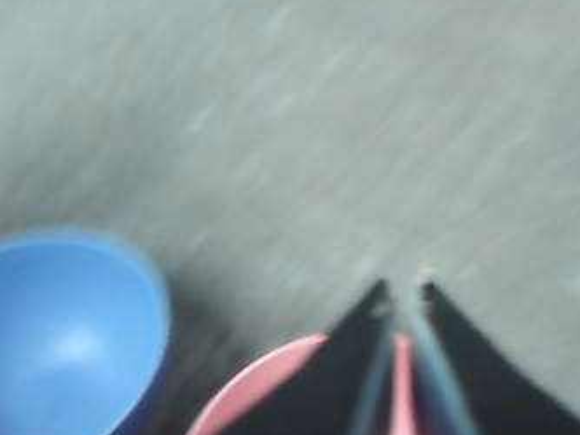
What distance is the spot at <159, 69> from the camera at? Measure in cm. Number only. 67.7
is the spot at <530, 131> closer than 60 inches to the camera yes
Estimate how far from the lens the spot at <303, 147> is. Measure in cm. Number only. 60.1
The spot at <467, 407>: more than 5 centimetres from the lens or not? yes
